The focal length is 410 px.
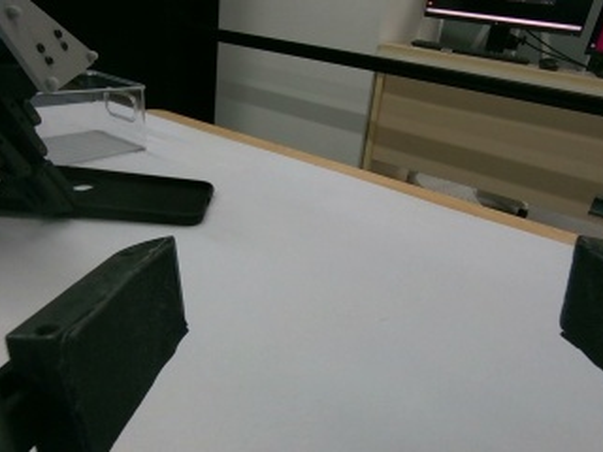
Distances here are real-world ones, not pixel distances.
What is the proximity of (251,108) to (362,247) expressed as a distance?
5.086 ft

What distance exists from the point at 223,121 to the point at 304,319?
5.744ft

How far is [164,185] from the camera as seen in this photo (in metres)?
0.40

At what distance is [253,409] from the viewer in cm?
19.0

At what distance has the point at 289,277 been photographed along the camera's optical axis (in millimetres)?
288

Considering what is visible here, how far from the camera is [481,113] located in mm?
1311

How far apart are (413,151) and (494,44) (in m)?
0.62

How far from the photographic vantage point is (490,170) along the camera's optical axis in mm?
1360

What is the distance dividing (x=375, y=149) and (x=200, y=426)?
1.48 m

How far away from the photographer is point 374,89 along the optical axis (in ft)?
4.81

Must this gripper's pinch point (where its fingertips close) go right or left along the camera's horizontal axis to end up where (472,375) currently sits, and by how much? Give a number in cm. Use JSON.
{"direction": "right", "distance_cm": 7.5}

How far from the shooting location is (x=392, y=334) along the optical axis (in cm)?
24.4

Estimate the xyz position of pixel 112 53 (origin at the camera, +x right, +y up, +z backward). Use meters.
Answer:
(-0.569, 0.522, -1.284)

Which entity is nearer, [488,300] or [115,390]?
[115,390]

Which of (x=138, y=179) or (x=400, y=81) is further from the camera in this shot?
(x=400, y=81)

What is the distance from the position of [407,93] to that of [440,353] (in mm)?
1349

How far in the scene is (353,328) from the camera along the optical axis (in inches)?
9.68

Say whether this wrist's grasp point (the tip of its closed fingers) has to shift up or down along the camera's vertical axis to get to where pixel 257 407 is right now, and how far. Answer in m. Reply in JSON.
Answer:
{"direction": "down", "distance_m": 0.078}

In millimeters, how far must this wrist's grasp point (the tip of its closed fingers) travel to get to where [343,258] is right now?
207

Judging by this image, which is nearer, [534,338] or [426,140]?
[534,338]

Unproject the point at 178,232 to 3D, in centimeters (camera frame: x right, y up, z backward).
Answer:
(-9.6, -0.5, -33.3)

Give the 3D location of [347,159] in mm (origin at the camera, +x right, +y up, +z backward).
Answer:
(185, 264, -1608)

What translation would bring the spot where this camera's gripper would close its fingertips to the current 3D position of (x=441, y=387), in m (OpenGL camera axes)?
(0.055, -0.078, -0.097)

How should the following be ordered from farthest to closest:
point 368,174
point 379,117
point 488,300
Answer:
point 379,117 > point 368,174 > point 488,300

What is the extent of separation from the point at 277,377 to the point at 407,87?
1394mm

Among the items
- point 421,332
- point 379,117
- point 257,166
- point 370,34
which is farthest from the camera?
point 379,117

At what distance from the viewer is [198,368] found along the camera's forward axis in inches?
8.31
